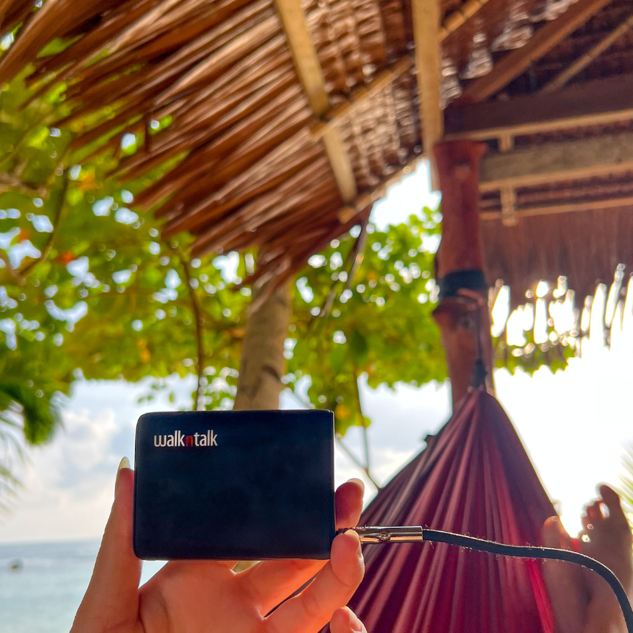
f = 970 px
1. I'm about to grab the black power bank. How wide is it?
9.3 centimetres
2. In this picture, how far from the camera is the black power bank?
45.3 centimetres
